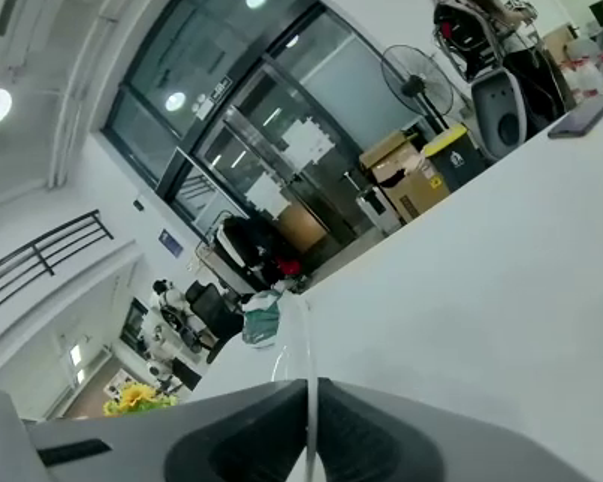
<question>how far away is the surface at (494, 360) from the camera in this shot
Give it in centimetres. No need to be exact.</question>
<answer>About 11 centimetres</answer>
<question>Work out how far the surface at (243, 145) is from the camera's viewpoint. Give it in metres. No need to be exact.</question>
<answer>About 2.87 metres</answer>
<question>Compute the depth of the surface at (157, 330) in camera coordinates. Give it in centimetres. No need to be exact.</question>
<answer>About 344 centimetres</answer>
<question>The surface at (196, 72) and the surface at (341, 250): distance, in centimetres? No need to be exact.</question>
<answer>About 326 centimetres</answer>
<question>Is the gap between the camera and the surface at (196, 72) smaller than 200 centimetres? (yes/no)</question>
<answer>No</answer>
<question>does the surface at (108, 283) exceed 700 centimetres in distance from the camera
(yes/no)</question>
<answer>No</answer>
